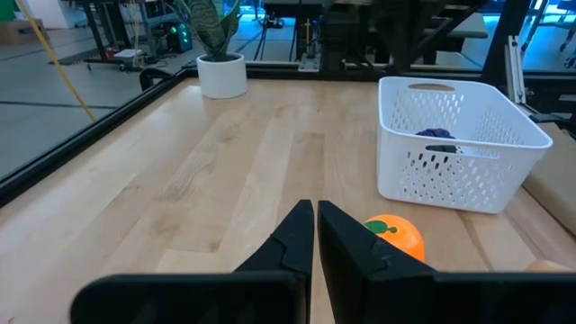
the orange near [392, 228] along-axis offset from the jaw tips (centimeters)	10.2
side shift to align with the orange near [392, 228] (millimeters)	right 70
